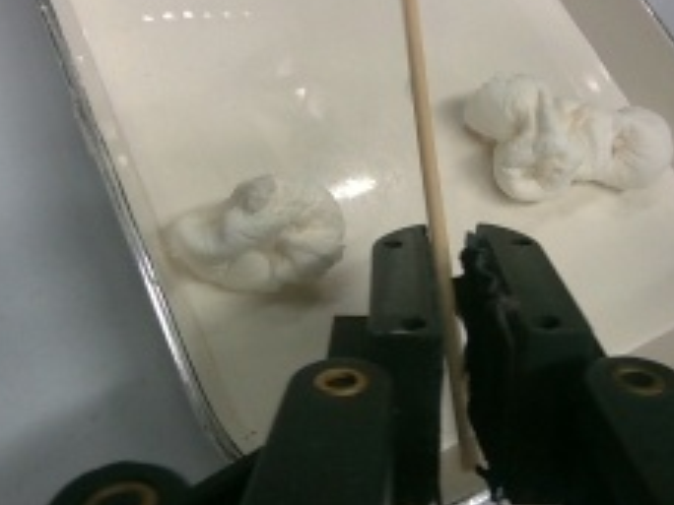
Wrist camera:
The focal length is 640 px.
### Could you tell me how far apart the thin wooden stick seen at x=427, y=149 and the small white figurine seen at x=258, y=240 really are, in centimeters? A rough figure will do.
5 centimeters.

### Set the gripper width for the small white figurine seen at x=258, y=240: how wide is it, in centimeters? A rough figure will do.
3 centimeters.

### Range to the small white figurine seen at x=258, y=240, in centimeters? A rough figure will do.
10 centimeters.

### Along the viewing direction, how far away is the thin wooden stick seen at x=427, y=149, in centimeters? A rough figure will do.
14 centimeters.

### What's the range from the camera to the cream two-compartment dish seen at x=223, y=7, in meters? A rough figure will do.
0.14 meters.

